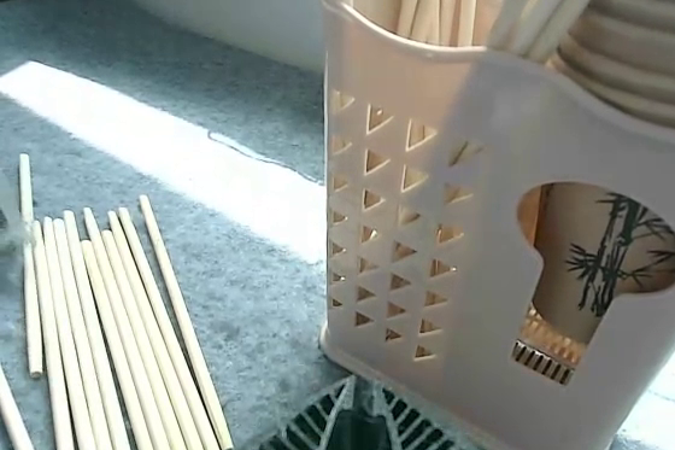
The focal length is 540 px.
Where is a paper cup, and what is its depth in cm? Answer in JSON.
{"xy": [606, 247], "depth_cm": 15.8}
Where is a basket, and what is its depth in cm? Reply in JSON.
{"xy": [435, 264], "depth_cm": 19.3}
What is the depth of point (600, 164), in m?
0.140
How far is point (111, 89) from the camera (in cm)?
44.9
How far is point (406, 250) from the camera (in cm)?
19.8
